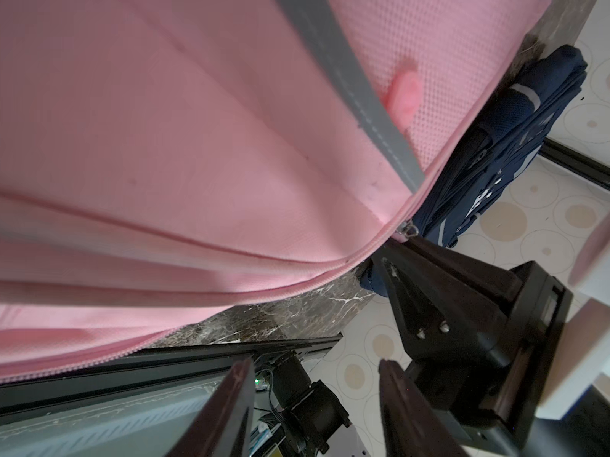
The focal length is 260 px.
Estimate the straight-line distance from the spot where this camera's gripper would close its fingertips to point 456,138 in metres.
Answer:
0.11

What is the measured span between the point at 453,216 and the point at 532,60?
241mm

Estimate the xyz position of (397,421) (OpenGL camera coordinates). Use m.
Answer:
(0.027, -0.052, -0.073)

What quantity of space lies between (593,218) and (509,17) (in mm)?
796

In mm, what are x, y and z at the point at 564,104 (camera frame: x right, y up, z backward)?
(434, 194, -406)

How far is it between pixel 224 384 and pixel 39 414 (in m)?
0.23

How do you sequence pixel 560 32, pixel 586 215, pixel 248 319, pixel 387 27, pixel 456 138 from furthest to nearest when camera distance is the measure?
pixel 586 215
pixel 560 32
pixel 248 319
pixel 456 138
pixel 387 27

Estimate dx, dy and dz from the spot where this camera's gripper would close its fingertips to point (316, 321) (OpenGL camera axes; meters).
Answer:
(0.019, -0.122, -0.406)

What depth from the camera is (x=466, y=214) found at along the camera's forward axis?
1.795ft

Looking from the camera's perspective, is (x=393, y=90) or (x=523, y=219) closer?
(x=393, y=90)

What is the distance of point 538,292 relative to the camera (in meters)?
0.12

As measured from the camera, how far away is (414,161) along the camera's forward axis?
0.10m

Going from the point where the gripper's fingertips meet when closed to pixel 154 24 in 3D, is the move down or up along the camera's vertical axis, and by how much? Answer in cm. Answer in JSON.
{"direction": "up", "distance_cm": 8.6}

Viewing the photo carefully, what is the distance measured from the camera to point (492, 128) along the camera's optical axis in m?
0.34

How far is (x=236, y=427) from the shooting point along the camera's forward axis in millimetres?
76

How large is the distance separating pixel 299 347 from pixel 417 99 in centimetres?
49.2

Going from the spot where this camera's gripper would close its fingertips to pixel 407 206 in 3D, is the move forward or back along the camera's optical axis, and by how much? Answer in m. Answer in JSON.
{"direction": "forward", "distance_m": 0.021}

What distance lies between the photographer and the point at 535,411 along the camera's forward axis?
0.10 m

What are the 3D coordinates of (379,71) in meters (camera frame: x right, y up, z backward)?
(0.021, 0.042, -0.071)

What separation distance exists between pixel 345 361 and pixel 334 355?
36 millimetres

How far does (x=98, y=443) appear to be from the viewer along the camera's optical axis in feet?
0.91

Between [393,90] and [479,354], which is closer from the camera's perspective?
[393,90]

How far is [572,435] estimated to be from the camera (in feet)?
0.34

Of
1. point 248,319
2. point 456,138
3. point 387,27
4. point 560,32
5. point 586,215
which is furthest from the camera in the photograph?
point 586,215

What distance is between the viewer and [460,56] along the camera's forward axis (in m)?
0.08

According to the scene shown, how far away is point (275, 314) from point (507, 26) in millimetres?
341

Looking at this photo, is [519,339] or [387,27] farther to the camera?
[519,339]
